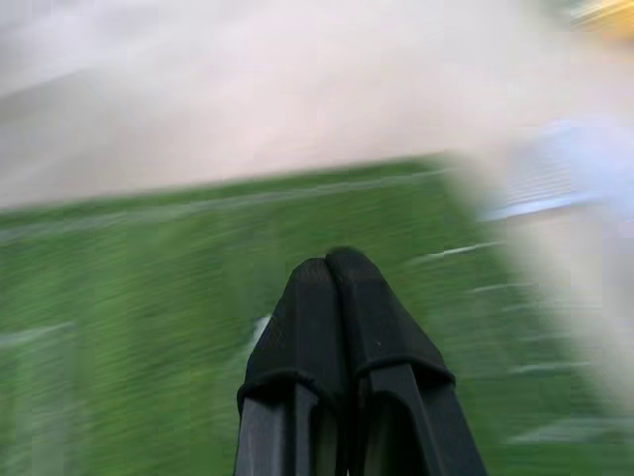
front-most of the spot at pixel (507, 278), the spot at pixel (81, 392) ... spot at pixel (81, 392)
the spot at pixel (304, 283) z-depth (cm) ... 7.6
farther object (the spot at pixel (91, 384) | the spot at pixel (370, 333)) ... spot at pixel (91, 384)
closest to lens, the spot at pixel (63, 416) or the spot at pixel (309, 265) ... spot at pixel (309, 265)
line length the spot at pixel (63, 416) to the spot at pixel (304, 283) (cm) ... 11.3
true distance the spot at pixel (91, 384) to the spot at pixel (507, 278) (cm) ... 18.1
